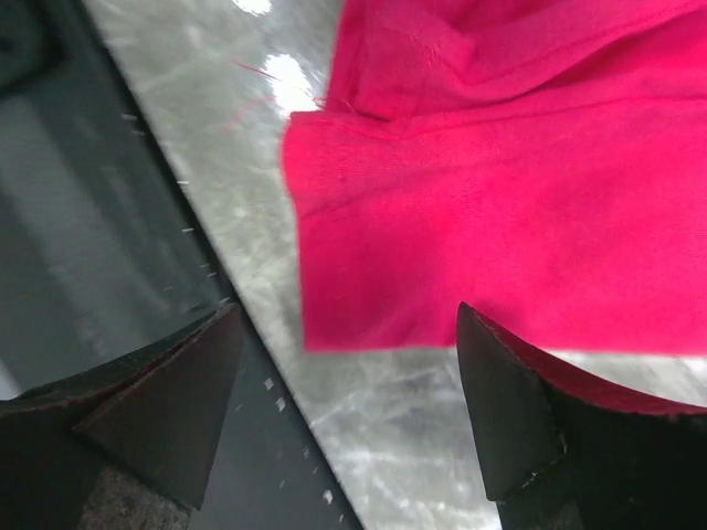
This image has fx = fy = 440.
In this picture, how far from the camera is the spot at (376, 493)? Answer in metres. 0.200
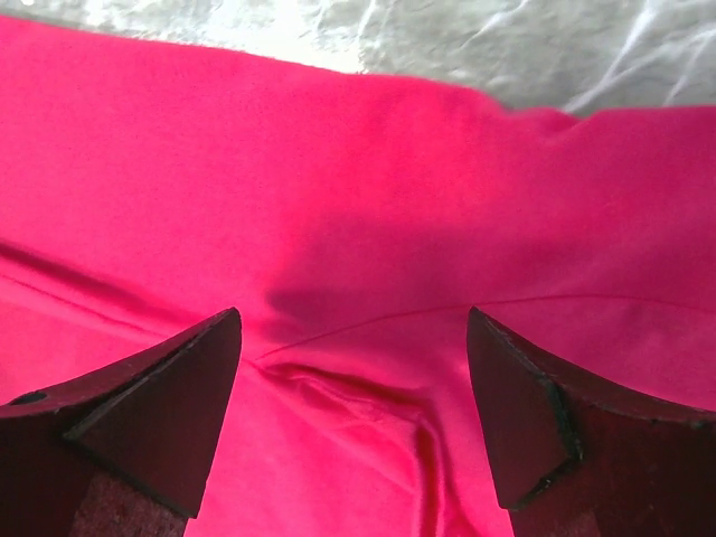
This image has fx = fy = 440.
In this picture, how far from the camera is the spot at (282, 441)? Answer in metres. 0.201
